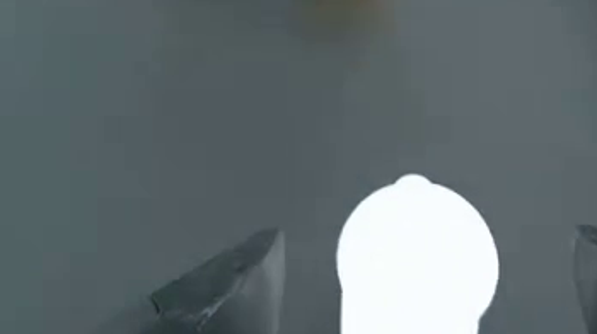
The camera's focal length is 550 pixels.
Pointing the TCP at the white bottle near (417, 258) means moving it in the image down.
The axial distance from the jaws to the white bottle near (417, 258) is 1in.
